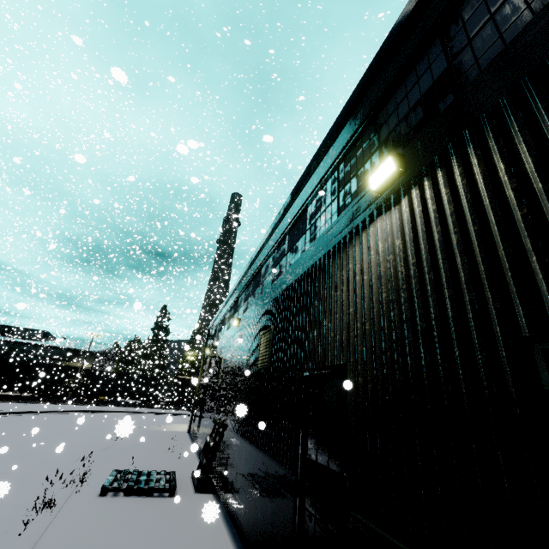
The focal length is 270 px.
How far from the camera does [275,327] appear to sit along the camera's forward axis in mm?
6680

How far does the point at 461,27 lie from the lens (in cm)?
316

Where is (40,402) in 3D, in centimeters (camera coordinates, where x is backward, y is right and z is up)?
(-3138, -2672, -1466)

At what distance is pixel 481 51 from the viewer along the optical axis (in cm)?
281

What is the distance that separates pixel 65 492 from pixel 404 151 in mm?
10766

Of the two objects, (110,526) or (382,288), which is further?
(110,526)

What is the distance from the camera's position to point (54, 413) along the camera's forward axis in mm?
24641

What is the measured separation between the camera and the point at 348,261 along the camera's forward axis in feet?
13.4

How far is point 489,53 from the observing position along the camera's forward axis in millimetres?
2713

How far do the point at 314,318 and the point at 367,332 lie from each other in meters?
1.52

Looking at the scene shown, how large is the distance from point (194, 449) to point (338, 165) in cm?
701

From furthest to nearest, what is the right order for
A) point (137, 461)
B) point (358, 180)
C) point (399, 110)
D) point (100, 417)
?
point (100, 417) > point (137, 461) > point (358, 180) > point (399, 110)

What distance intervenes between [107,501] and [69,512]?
99 centimetres

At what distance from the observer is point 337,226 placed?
15.4ft

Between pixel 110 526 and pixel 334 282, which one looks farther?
pixel 110 526

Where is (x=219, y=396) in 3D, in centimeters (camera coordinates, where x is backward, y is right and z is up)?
(-1196, -241, -533)

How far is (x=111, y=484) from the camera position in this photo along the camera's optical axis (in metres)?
8.13

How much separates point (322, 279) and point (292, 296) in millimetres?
1422

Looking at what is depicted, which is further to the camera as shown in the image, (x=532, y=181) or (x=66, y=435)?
(x=66, y=435)

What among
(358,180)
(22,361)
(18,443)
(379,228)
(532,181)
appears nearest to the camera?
(532,181)

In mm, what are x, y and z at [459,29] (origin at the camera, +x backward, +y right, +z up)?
(-3186, 2145, 2842)

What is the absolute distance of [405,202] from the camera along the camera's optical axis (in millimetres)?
3186

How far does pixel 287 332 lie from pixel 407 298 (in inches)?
132
